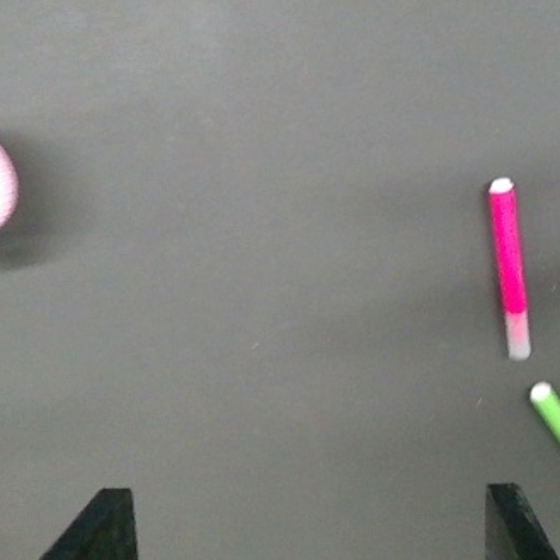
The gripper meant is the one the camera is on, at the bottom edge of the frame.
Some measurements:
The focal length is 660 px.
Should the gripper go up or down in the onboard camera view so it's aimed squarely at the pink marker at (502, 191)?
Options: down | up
up
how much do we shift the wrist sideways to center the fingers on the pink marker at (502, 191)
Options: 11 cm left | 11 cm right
11 cm right
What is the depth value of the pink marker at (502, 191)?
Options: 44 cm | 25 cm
44 cm
